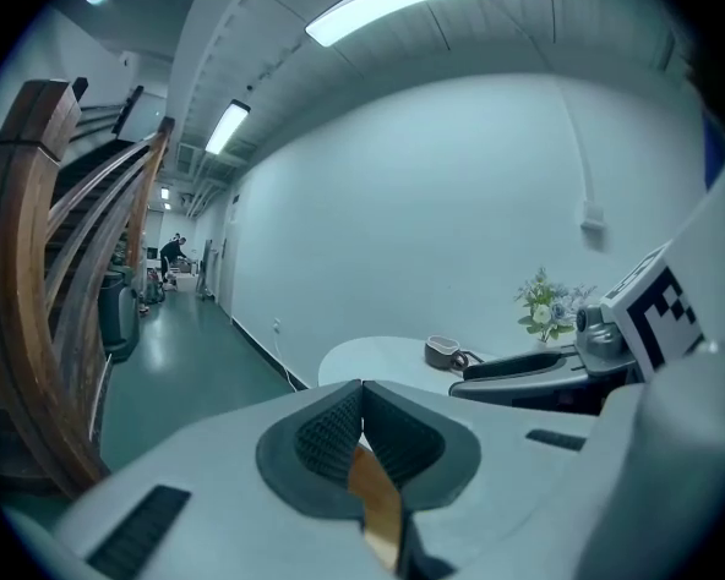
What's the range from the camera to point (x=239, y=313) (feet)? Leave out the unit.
6.5
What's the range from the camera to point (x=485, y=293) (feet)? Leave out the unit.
2.0
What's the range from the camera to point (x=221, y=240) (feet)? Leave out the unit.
8.9
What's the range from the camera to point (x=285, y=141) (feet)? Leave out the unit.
5.3
